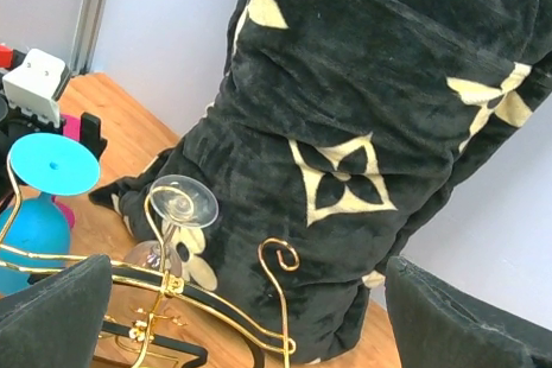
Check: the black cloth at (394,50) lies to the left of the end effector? No.
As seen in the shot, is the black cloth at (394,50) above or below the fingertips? Above.
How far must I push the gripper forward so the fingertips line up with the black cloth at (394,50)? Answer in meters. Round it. 0.34 meters.
